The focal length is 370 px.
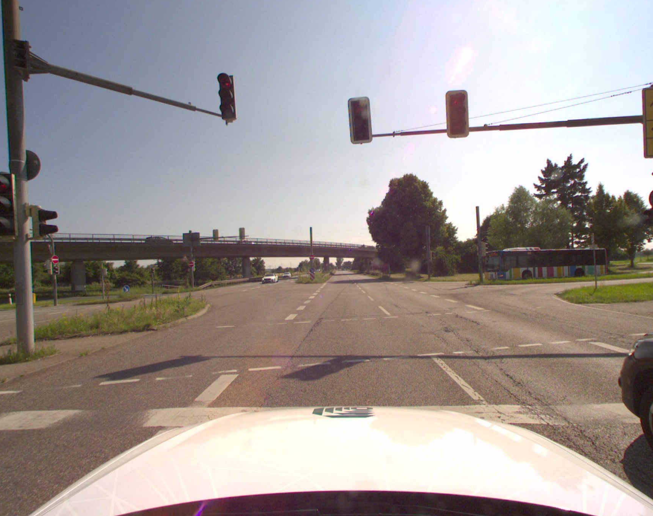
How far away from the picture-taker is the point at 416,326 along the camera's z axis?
9.51 m

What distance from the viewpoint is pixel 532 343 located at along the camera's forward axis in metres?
7.01

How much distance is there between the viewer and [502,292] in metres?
20.1

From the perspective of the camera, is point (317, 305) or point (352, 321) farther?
point (317, 305)

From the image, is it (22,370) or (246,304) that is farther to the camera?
(246,304)

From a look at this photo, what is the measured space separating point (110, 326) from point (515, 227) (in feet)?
149

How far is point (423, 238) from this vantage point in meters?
49.5

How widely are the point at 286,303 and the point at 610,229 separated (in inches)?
2046

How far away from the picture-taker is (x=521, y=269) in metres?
32.2

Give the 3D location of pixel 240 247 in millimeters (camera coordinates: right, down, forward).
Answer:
(-15586, -1826, 67952)

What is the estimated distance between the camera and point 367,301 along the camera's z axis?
17.4m

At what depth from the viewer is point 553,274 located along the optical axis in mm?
32906

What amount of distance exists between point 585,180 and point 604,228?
10.4 metres

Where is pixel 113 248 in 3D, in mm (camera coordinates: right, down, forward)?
(-29579, -1222, 52315)

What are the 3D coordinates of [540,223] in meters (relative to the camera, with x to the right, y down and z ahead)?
(26.31, -4.11, 44.46)

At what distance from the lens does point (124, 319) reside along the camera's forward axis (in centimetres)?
1073

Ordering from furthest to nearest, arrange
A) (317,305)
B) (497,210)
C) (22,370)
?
(497,210) > (317,305) > (22,370)

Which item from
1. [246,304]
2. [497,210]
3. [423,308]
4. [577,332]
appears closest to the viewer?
[577,332]

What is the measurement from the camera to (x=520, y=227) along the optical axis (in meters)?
44.0

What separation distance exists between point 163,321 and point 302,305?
6.40 metres

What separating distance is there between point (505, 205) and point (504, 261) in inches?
747

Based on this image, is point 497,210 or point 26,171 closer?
point 26,171

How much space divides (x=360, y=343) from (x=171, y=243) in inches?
2128
